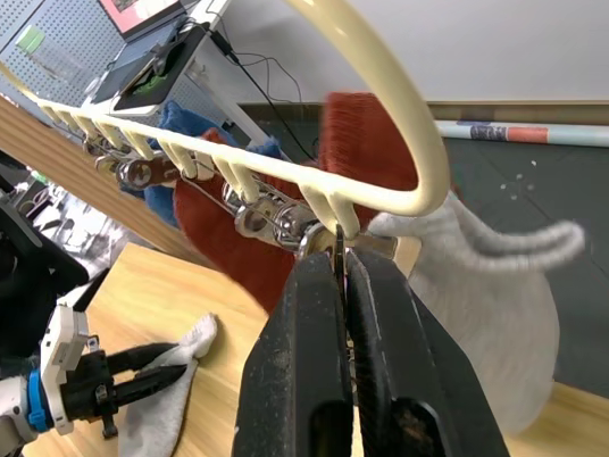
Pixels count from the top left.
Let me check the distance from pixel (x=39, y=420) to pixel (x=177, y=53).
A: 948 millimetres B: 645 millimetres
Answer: A
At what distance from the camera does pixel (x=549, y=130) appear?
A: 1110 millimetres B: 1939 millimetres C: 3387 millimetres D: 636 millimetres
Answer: A
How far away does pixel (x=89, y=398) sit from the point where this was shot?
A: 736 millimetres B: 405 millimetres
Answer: B
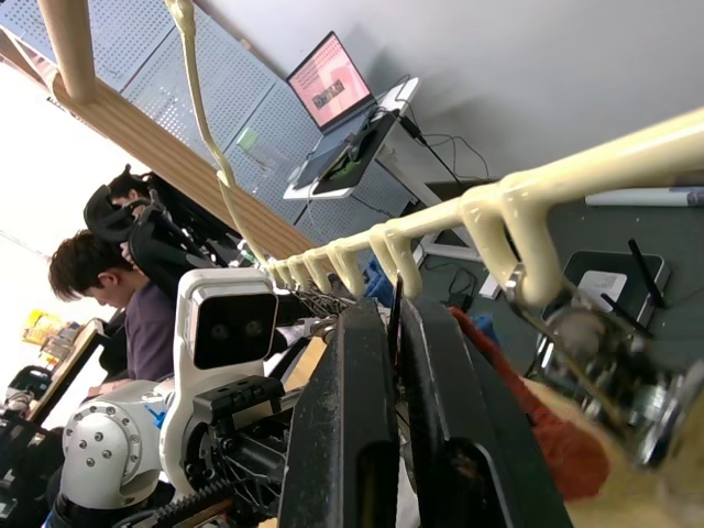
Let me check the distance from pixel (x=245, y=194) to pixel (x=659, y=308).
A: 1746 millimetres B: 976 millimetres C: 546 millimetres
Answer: B
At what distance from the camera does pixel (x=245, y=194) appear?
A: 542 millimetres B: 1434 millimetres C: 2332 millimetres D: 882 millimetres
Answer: A
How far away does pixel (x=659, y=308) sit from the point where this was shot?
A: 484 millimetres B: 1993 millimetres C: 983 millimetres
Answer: C
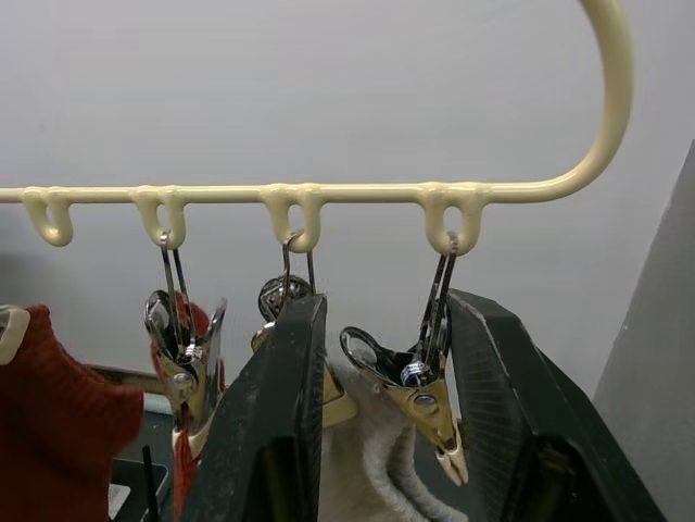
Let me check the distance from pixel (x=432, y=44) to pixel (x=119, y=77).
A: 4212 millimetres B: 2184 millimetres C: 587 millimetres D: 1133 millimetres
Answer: C
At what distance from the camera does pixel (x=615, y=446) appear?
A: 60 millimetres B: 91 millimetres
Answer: A
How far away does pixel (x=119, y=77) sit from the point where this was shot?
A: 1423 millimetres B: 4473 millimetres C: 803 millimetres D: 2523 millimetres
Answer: C
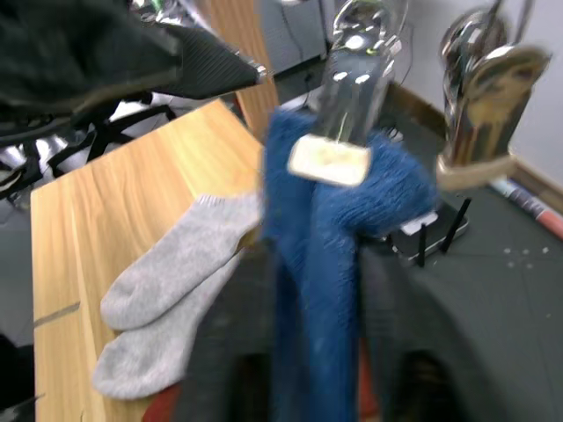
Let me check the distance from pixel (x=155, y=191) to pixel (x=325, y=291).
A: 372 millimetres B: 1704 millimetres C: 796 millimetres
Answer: A
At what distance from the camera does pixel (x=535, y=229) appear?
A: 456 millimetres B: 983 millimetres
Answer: B
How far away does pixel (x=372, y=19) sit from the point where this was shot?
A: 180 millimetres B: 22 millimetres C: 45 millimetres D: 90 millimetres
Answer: D
